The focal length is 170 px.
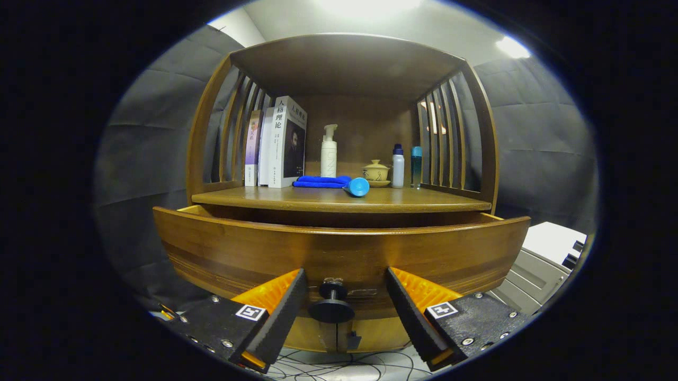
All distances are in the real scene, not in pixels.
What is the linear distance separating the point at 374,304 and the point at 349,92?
64.5 centimetres

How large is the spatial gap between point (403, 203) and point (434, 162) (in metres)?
0.318

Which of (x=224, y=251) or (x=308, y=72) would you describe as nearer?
(x=224, y=251)

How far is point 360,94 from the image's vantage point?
50.7cm

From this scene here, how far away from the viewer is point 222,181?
1.019 ft

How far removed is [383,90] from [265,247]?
1.963 feet

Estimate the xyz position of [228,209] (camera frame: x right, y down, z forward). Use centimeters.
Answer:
(-20.2, 2.5, 25.4)

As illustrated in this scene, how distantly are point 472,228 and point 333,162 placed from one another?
383mm

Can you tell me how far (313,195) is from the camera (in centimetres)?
28.8

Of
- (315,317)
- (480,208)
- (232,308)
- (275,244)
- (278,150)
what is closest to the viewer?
(232,308)

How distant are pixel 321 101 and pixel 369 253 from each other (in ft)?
1.953

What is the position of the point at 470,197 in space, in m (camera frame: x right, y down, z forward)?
(0.254, 0.000, 0.282)

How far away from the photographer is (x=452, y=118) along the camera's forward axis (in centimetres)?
33.9

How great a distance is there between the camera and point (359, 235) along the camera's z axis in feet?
0.450

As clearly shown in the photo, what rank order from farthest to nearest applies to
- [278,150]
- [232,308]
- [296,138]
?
[296,138] → [278,150] → [232,308]

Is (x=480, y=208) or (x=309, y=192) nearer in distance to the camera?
(x=480, y=208)

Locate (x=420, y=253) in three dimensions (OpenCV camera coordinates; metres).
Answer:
(0.071, 0.059, 0.141)

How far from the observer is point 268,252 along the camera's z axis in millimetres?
139

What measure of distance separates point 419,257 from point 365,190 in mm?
158

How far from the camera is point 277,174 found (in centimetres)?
37.6

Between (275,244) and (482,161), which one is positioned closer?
(275,244)

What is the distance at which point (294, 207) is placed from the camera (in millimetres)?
218

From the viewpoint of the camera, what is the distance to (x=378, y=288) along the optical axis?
0.145 meters
